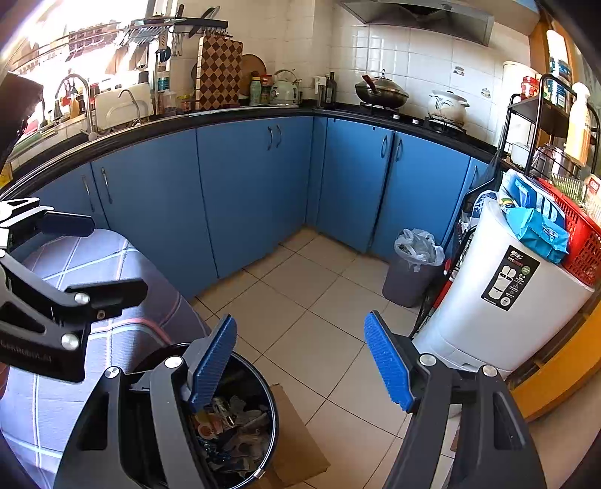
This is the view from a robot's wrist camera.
Q: The surface at x=372, y=175 — depth? (Unit: m) Round it. Return JSON.
A: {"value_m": 1.07}
Q: Is the surface at x=159, y=193 more distant from the camera than 0.3 m? Return JSON.
A: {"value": true}
Q: Would you say the surface at x=341, y=362 lies more than 0.5 m from where the camera is? Return JSON.
A: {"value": true}
Q: Please report the distance between the lens and the surface at x=279, y=272. (Unit: m) Round it. Return JSON.
A: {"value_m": 1.21}
Q: So how far away from us is the surface at x=278, y=301 in this picture? (Unit: m) Round it. Return JSON.
A: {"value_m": 1.05}
Q: What's the distance from my viewpoint to the surface at x=207, y=282? (Unit: m) Round it. Return JSON.
A: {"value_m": 1.01}
